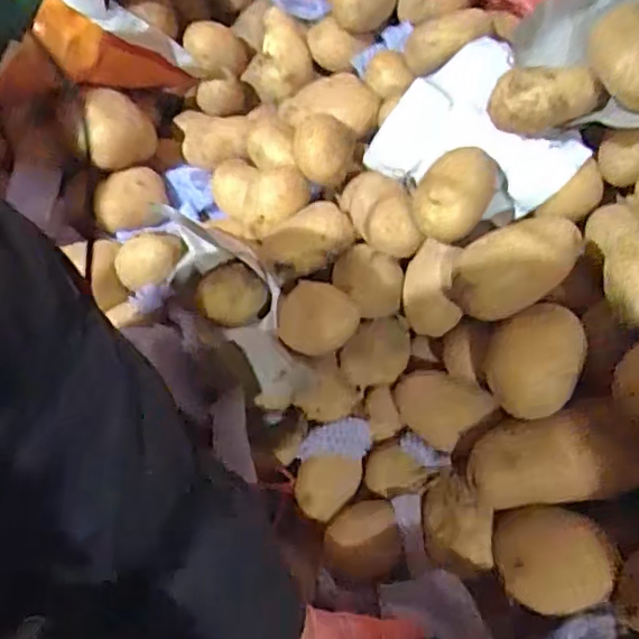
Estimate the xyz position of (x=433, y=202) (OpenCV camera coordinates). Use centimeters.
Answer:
(9.4, -9.7, 53.9)

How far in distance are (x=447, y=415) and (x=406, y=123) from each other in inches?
10.60

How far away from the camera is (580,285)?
0.574 m

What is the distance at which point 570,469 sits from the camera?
49.9cm

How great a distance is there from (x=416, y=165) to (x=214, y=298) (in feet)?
0.734

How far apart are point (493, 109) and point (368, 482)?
345 mm

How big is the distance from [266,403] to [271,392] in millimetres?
12

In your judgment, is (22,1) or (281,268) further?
(22,1)

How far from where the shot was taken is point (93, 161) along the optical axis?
735 mm

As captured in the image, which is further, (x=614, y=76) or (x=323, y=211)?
(x=323, y=211)

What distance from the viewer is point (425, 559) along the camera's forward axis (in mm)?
539

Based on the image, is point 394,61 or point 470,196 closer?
point 470,196

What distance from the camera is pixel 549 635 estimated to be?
0.488m

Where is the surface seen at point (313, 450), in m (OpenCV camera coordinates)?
(-0.006, 0.117, 0.586)

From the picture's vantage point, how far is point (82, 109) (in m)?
0.701

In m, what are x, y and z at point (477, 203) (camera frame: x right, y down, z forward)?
(0.129, -0.095, 0.536)

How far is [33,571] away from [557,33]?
584 mm

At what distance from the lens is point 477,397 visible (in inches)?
22.69

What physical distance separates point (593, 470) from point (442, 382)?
143mm

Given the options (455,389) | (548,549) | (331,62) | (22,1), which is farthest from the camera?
(331,62)

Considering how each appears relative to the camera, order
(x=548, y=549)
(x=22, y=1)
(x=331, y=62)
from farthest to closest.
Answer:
(x=331, y=62) > (x=22, y=1) > (x=548, y=549)

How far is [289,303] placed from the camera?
602mm

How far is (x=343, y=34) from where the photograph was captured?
753 mm
